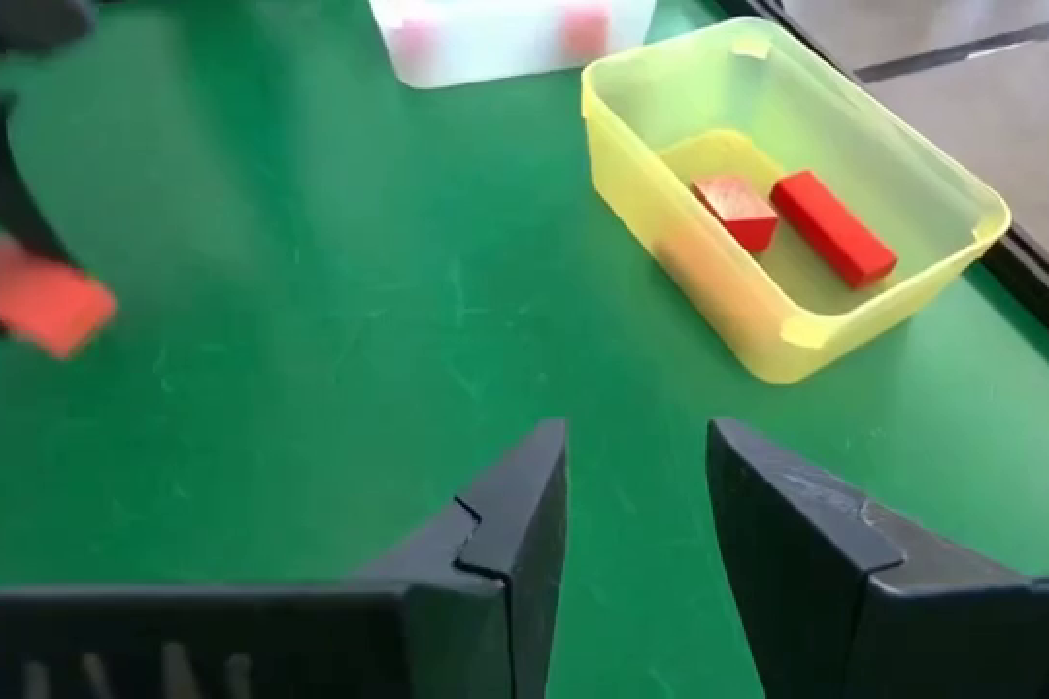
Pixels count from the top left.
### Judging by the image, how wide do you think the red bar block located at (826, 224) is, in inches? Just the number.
1.0

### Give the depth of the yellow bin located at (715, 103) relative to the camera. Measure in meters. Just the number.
0.379

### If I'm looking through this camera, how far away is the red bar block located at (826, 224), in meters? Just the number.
0.333

